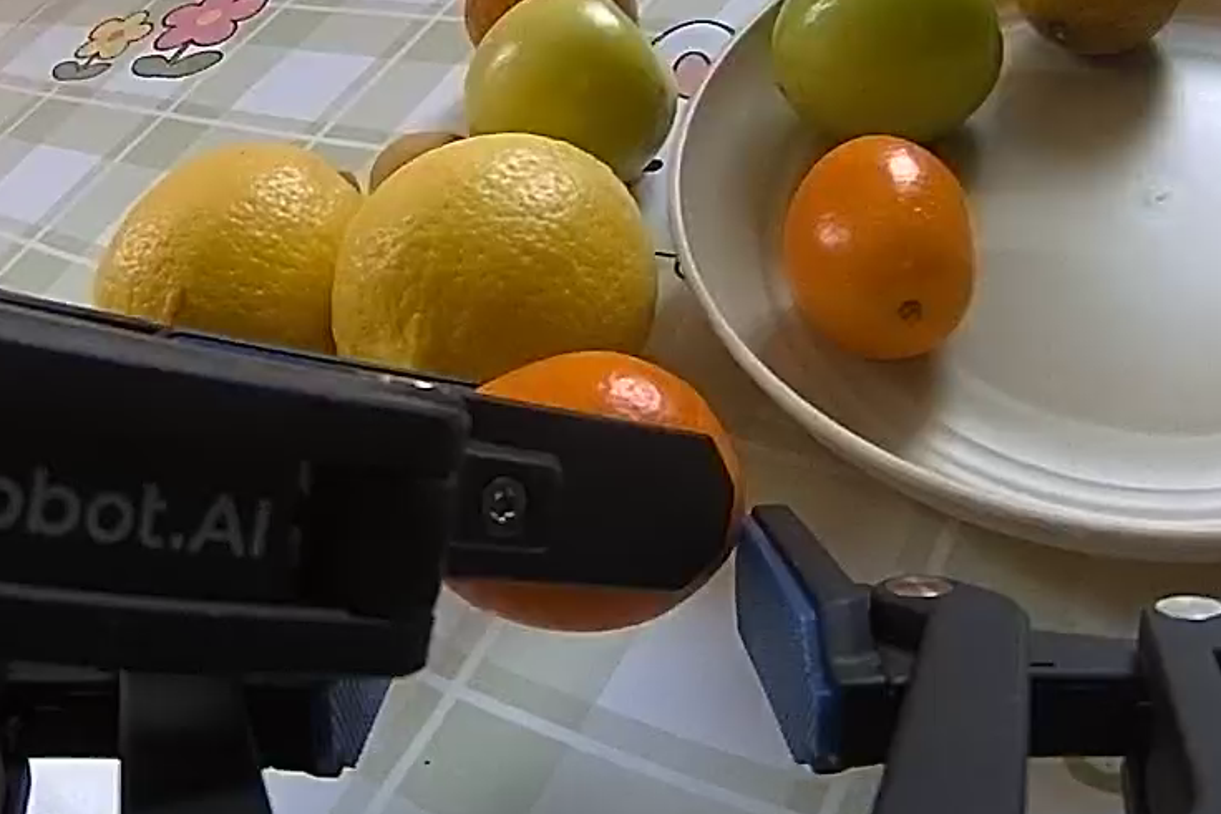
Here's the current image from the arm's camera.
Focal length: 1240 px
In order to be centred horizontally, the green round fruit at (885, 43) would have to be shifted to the left.
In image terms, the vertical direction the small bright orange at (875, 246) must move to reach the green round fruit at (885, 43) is up.
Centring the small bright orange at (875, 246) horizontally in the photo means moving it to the left.
